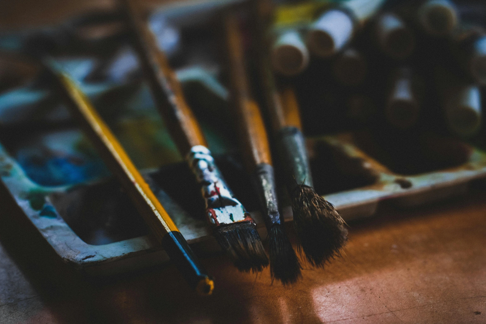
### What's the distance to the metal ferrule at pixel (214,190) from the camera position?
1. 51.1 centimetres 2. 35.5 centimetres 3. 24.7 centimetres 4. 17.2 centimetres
4

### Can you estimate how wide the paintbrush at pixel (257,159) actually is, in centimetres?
1.1 centimetres

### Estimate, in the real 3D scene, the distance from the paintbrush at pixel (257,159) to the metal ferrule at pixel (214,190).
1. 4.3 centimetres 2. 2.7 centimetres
2

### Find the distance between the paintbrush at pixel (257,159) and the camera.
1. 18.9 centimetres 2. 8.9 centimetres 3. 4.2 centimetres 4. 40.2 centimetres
1

